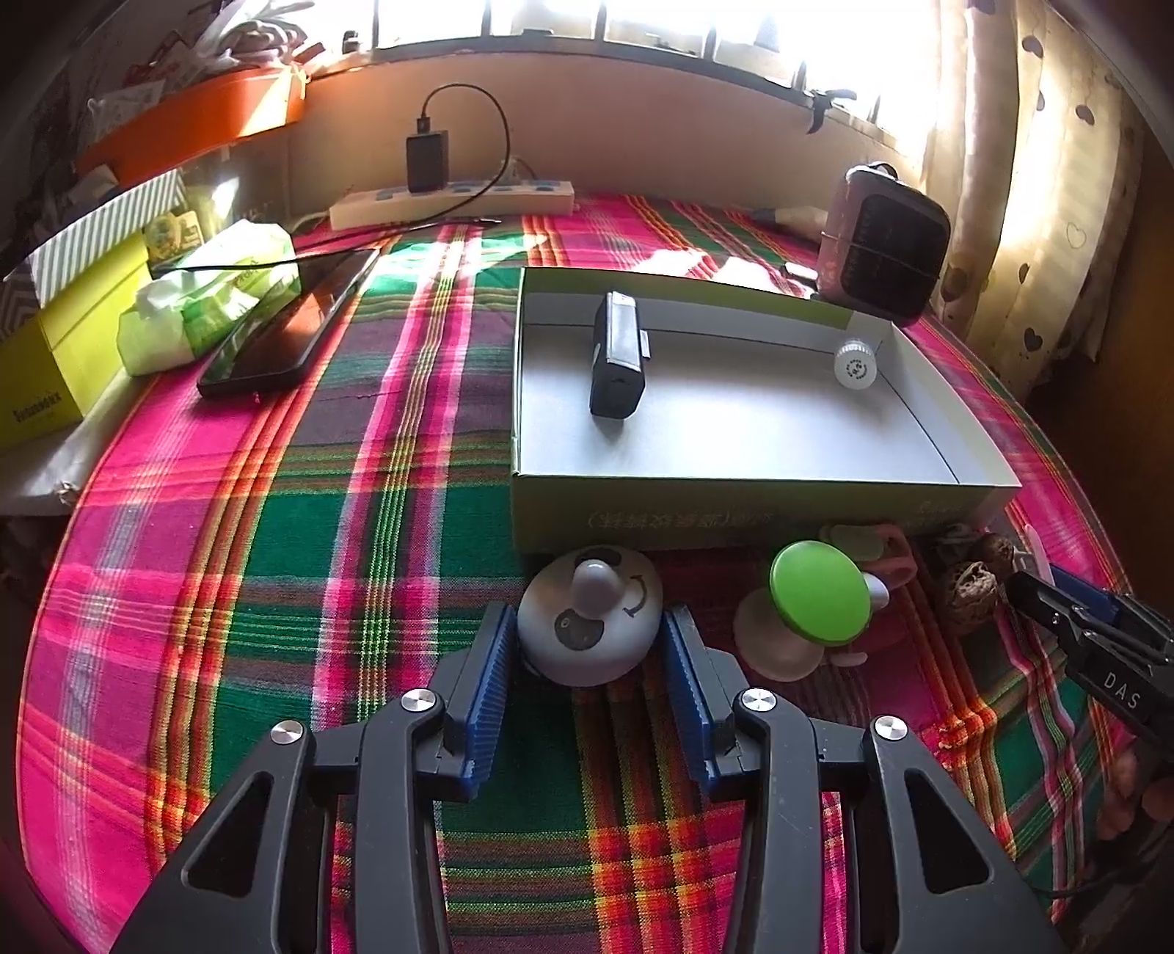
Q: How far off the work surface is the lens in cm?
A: 12.3 cm.
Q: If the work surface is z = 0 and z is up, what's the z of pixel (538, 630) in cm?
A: 1.6 cm.
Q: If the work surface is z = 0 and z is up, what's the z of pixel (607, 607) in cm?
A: 2.3 cm.
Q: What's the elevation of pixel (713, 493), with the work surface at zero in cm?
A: 3.3 cm.
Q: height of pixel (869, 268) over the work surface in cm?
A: 4.8 cm.
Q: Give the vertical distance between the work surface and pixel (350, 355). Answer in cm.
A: 0.0 cm.
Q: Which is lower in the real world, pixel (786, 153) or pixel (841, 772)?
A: Pixel (841, 772).
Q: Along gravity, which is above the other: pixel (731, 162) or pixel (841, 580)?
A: Pixel (731, 162).
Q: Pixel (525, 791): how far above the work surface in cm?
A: 0.0 cm.
